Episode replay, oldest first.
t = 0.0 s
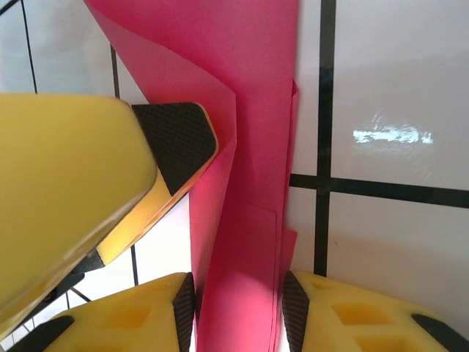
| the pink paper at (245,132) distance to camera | 0.089 m |
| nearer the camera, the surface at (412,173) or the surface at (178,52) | the surface at (412,173) |
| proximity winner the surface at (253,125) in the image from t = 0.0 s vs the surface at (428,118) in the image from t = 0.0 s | the surface at (428,118) in the image from t = 0.0 s |
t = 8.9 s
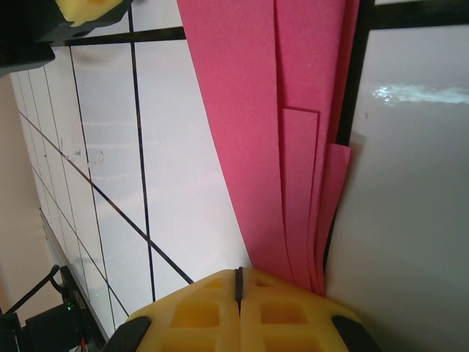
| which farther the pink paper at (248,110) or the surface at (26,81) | the surface at (26,81) |
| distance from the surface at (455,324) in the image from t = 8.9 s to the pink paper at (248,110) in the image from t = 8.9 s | 0.061 m |
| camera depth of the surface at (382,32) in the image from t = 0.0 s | 0.066 m |
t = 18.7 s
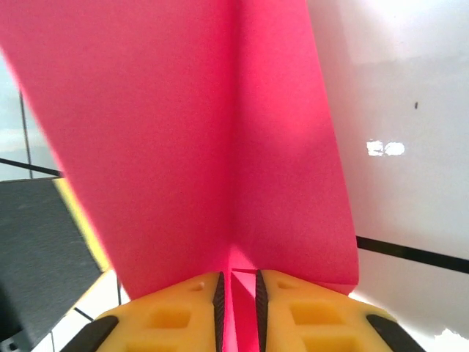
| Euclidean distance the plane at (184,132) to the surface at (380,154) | 0.058 m |
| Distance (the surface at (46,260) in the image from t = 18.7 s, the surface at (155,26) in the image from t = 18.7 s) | 0.082 m |
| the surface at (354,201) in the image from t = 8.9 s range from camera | 0.061 m |
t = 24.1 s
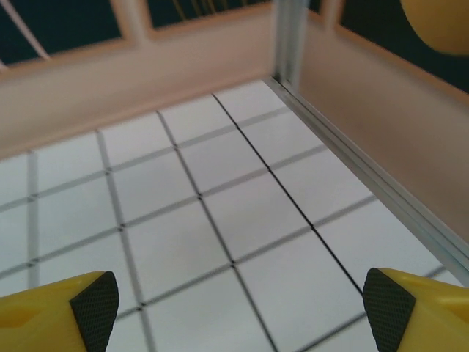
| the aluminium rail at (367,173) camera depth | 0.378 m |
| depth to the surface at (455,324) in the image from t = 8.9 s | 0.051 m |
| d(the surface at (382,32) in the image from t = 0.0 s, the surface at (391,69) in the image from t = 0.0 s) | 0.009 m |
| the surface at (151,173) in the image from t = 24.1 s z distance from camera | 0.398 m |
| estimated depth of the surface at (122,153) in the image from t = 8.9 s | 0.160 m |
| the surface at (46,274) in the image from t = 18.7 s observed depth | 0.096 m |
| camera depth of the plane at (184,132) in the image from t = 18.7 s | 0.087 m |
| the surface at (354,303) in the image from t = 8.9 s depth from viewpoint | 0.066 m |
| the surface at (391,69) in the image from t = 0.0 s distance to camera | 0.066 m |
